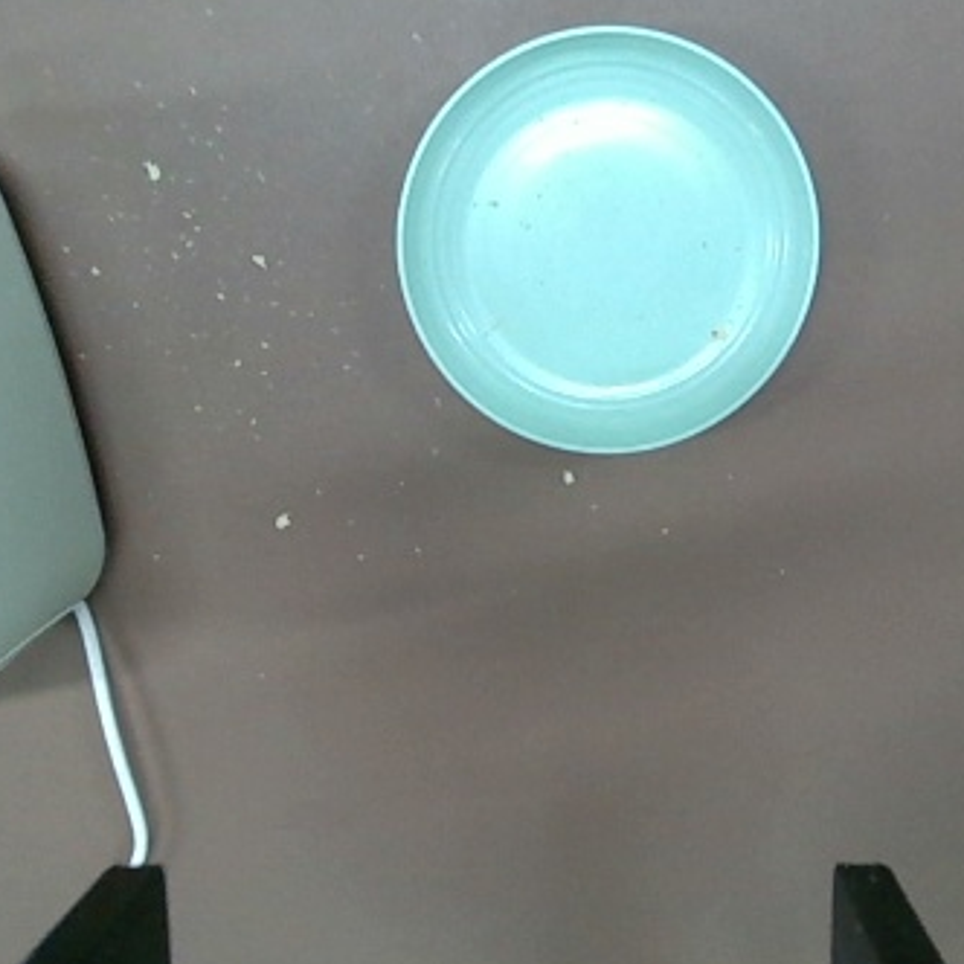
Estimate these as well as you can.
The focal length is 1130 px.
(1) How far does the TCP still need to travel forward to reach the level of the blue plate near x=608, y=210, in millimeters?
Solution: About 392 mm.
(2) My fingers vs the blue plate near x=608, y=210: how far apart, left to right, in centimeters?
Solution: Right by 2.5 cm.
